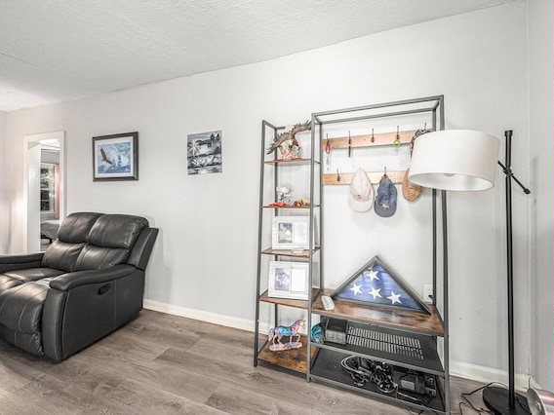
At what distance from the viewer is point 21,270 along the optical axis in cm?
253

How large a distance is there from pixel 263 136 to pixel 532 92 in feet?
5.56

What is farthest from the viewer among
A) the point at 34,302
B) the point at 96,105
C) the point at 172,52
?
the point at 96,105

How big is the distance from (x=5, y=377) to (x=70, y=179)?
7.73 ft

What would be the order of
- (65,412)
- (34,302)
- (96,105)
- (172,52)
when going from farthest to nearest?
1. (96,105)
2. (172,52)
3. (34,302)
4. (65,412)

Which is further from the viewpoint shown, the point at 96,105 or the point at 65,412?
the point at 96,105

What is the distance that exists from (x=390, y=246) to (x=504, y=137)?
0.98 metres

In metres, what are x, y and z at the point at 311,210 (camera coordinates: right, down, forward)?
(0.23, 0.02, 1.71)

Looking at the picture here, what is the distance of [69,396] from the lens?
154cm

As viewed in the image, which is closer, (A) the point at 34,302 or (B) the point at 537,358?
(B) the point at 537,358

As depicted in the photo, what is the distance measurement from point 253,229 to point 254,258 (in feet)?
0.87

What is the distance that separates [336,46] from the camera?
6.68ft

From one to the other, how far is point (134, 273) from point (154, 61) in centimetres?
197

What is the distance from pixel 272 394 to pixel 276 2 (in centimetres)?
246

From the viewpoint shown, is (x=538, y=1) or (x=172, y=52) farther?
(x=172, y=52)

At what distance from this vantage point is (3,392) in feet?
5.14

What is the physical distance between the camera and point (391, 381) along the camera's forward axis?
155 centimetres

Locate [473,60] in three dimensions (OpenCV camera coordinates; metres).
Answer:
(1.30, -0.97, 1.67)

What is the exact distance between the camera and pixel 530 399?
365mm

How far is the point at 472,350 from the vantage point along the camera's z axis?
168 centimetres

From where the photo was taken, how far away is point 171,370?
5.84ft

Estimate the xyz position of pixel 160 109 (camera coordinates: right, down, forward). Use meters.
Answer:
(-1.25, -1.05, 2.75)

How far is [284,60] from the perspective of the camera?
2.21 metres
